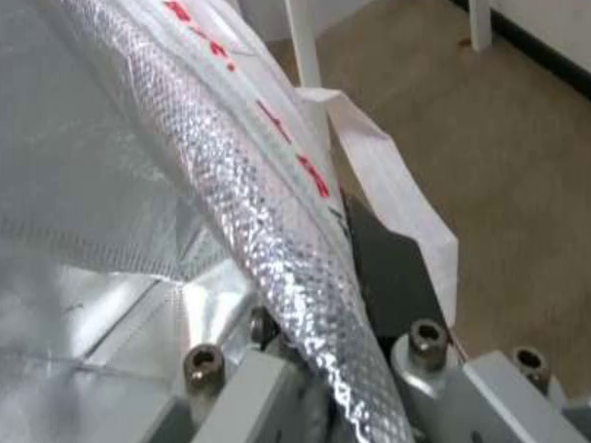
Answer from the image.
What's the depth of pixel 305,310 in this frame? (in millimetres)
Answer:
92 millimetres.
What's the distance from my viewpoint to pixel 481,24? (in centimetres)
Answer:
129.9 centimetres.
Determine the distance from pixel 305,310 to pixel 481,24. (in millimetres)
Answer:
1378 millimetres.
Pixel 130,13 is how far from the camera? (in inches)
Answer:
4.6 inches.
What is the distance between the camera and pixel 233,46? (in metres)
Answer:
0.141 metres.
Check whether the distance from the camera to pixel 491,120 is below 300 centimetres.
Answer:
Yep.
